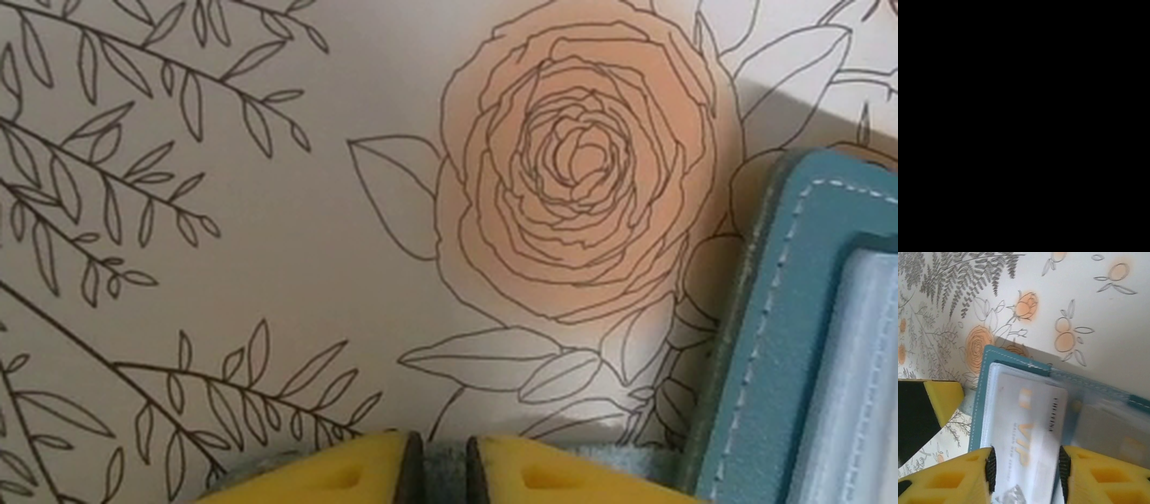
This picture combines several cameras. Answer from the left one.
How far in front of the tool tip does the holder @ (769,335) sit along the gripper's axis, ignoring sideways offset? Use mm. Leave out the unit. 10
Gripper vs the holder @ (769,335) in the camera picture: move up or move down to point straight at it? up
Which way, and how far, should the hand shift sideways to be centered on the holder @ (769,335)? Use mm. right by 38
